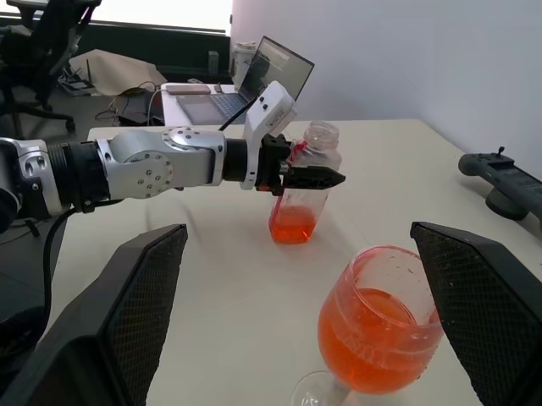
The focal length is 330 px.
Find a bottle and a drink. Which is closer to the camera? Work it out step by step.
Bottle: pixel (296, 211), depth ≈ 41.5 cm
Drink: pixel (369, 350), depth ≈ 19.1 cm
Comparison: 19.1 < 41.5
Closer: drink
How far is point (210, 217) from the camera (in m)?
0.456
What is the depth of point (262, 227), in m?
0.455
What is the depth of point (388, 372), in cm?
19.1
